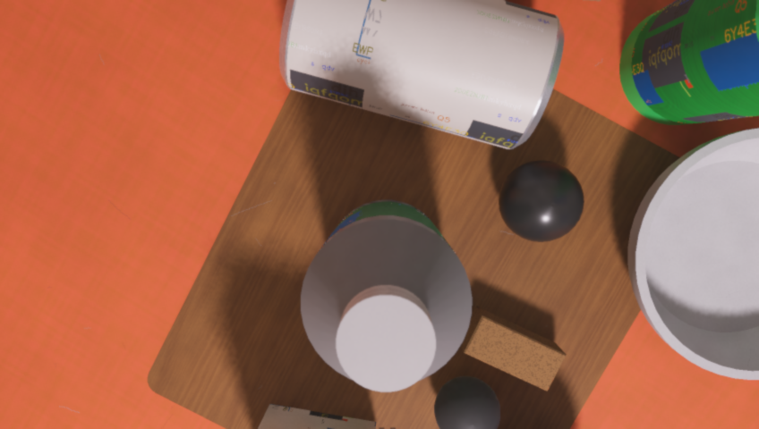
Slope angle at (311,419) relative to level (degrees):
90
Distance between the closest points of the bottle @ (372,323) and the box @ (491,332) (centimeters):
2.6
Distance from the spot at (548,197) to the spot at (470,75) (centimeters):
7.2
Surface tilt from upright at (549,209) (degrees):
82
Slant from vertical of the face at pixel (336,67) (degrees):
51
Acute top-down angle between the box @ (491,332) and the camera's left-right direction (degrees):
25
